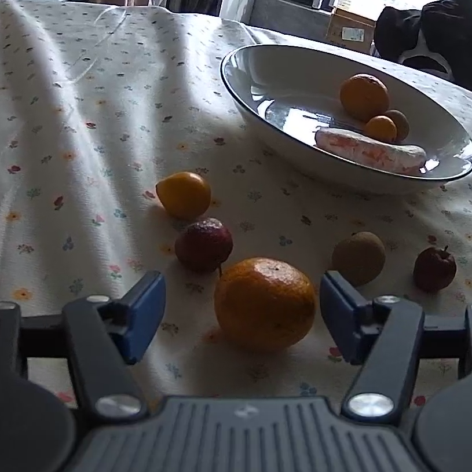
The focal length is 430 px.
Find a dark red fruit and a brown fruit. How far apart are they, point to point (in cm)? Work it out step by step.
Dark red fruit: at (202, 245), depth ≈ 18.8 cm
Brown fruit: at (358, 258), depth ≈ 20.3 cm
Difference across the image ≈ 7.5 cm
Depth difference = 20.3 − 18.8 = 1.5 cm
Total distance = √(difference across the image² + depth difference²) = √(7.5² + 1.5²) = 7.6 cm
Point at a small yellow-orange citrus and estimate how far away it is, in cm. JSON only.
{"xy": [183, 194], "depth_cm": 21.9}
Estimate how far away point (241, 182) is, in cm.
26.0
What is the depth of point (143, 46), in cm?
41.9
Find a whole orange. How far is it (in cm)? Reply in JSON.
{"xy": [266, 303], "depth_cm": 14.4}
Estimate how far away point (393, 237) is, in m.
0.25
